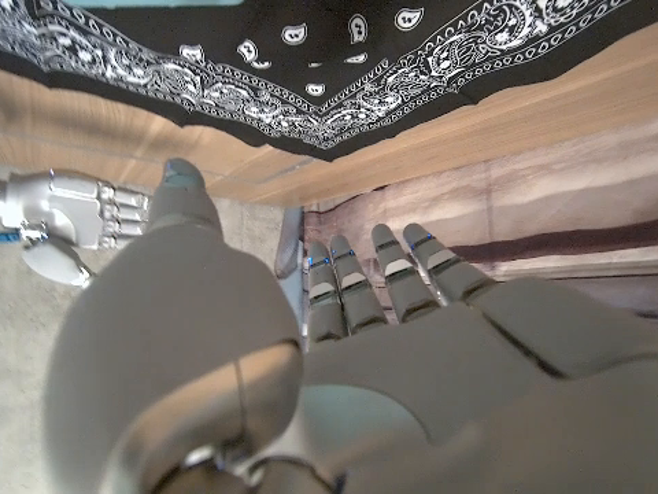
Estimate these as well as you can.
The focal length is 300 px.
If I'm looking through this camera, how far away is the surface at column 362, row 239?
The depth is 839 mm.
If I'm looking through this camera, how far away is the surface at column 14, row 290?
The depth is 624 mm.
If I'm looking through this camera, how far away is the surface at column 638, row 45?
The depth is 297 mm.
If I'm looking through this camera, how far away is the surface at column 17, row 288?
The depth is 626 mm.
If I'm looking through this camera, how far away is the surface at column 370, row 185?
The depth is 779 mm.
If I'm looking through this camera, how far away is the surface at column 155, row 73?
The depth is 319 mm.
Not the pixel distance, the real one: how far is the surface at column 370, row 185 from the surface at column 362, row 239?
Best guess: 137 mm.
